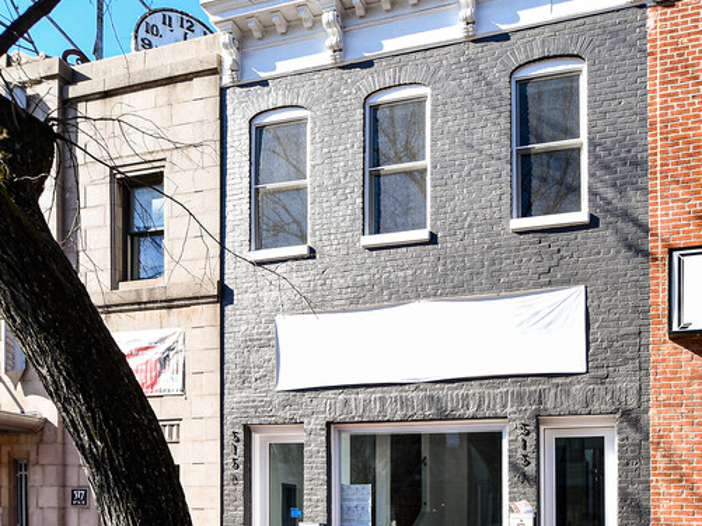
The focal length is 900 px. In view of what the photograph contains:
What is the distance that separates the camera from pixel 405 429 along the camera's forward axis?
36.1 ft

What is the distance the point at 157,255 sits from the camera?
1327 cm

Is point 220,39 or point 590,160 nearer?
point 590,160

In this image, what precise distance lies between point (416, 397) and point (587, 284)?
8.05ft

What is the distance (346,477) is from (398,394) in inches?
54.0

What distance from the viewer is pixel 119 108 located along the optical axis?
44.5 feet

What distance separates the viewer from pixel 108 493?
5040mm

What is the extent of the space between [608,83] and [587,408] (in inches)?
145

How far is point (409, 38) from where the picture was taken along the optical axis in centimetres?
1146

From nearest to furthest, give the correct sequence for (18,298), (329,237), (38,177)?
1. (18,298)
2. (38,177)
3. (329,237)

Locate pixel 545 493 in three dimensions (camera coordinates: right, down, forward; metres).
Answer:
(2.22, 2.62, 10.08)

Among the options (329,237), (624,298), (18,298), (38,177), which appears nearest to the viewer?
(18,298)

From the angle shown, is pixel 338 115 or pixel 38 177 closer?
pixel 38 177

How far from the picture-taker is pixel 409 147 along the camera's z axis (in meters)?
11.4

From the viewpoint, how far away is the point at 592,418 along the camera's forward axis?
9904 mm

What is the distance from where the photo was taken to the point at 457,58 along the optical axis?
11096 mm

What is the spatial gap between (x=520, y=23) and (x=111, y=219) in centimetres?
645

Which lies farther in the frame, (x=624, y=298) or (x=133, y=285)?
(x=133, y=285)

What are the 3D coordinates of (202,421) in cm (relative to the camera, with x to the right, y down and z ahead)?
(-198, 213, 1224)

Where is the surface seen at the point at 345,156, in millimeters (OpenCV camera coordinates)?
(-64, -1362, 11674)

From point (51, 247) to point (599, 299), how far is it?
647 cm

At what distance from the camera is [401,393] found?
35.8 ft

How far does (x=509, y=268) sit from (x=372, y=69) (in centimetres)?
321
